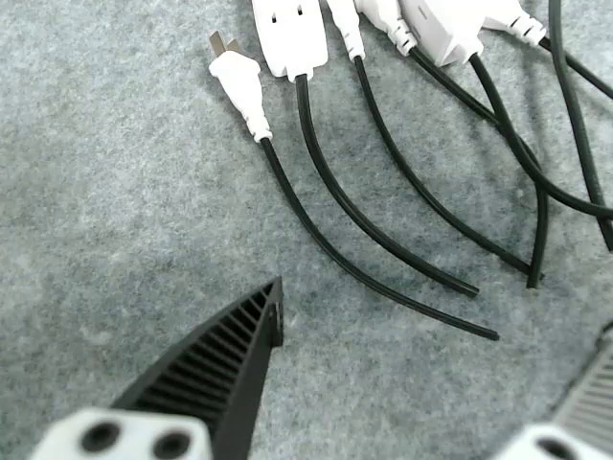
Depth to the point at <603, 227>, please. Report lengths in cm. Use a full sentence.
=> The point at <603, 227> has a depth from the camera of 15.6 cm.
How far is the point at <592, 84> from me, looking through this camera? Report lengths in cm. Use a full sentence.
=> In camera coordinates, the point at <592, 84> has a depth of 18.4 cm.
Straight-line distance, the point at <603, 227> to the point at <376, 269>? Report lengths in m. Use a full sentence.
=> The direct distance between the point at <603, 227> and the point at <376, 269> works out to 0.083 m.
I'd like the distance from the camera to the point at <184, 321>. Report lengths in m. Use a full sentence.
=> Looking through the camera, the point at <184, 321> is about 0.178 m away.
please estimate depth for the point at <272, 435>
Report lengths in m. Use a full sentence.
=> Seen from the camera, the point at <272, 435> lies at a depth of 0.164 m.
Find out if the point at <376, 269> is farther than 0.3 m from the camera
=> No
